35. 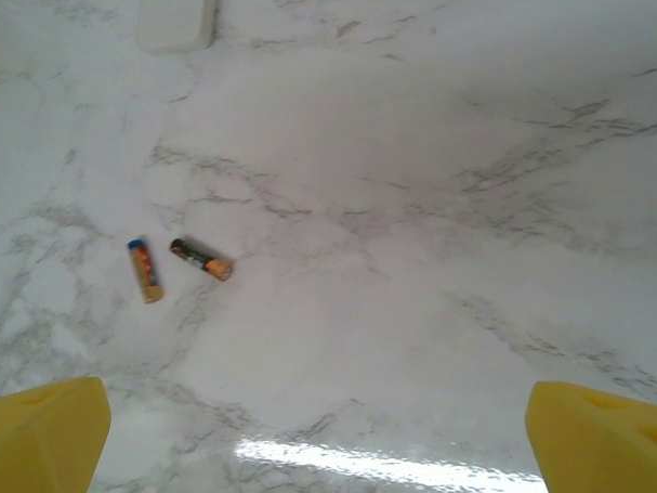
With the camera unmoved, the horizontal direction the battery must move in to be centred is right.
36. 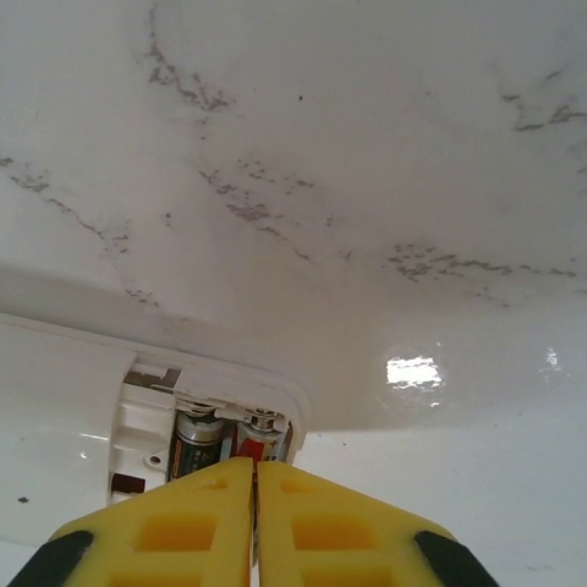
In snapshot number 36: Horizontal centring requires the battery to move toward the right.
